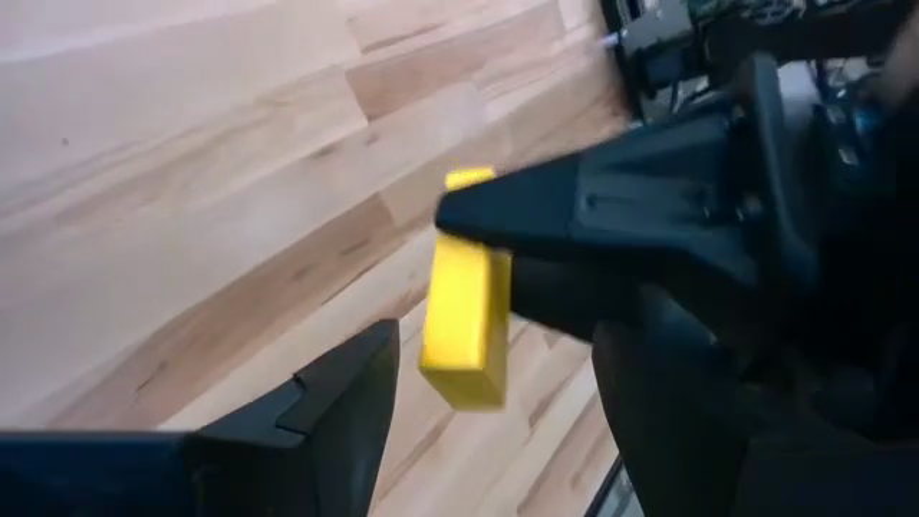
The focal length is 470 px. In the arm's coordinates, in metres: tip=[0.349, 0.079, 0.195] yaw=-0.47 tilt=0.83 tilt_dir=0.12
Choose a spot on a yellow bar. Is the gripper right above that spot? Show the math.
Yellow bar: at (467, 323)
Where the gripper would land: (493, 342)
Error right in the picture ≈ -0.008 m
Error up in the picture ≈ 0.005 m
Picture right, in the arm's axes = (cos(yaw), sin(yaw)) = (cos(-0.47), sin(-0.47)) = (0.892, -0.453)
Picture up, in the arm's axes = (-sin(yaw), cos(yaw)) = (0.453, 0.892)
Move = error right × picture right + error up × picture up = -0.008 × (0.892, -0.453) + 0.005 × (0.453, 0.892) = (-0.005, 0.008) m
Target = tip + move = (0.349, 0.079) + (-0.005, 0.008) = (0.344, 0.087) m
Distance to move = √((-0.005)² + 0.008²) = 0.009 m
Lined up (within 0.02 m)? 0.009 < 0.02, so yes
